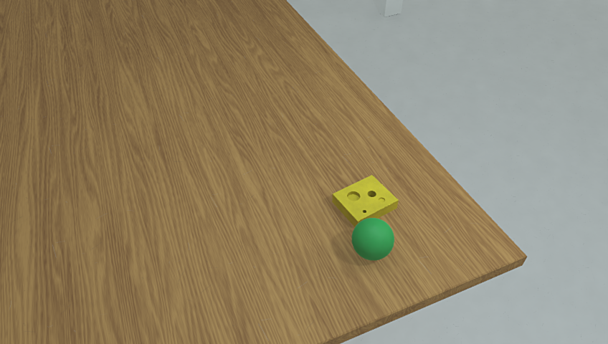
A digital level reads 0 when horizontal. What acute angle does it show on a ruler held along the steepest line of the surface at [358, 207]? 1 deg.
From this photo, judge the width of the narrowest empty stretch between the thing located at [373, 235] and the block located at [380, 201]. 18 mm.
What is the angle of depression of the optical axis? 44 deg.
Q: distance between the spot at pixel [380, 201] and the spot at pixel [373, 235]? 121 mm.
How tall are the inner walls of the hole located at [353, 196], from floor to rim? 8 mm.
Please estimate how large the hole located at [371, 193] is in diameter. 16 mm.
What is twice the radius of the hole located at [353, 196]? 23 mm.
